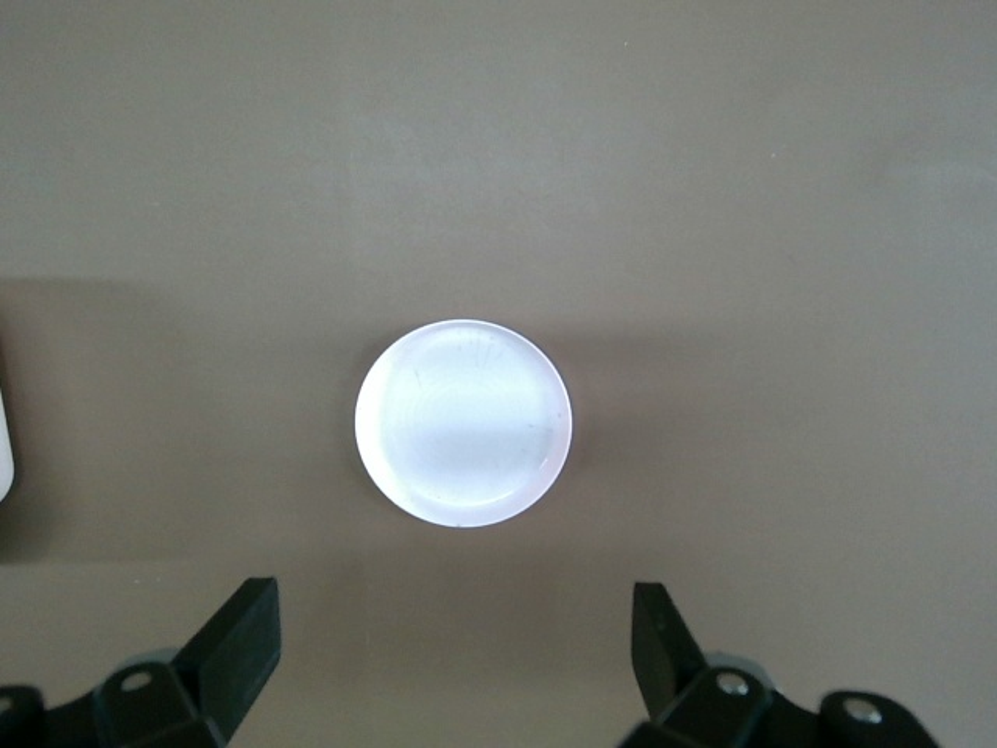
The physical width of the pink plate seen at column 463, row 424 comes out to 19 centimeters.
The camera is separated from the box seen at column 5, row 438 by 51 centimeters.
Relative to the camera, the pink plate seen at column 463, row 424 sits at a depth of 53 centimeters.
